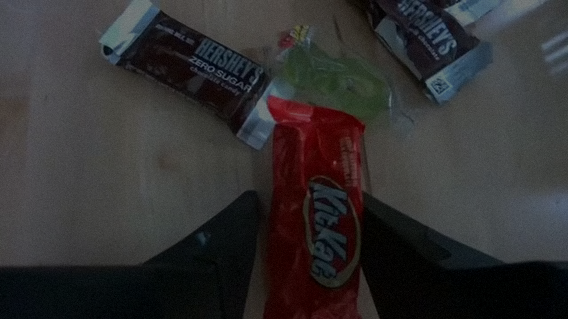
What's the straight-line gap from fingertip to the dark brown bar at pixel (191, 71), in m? Approximately 0.070 m
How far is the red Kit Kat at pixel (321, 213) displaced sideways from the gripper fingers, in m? Right 0.001 m
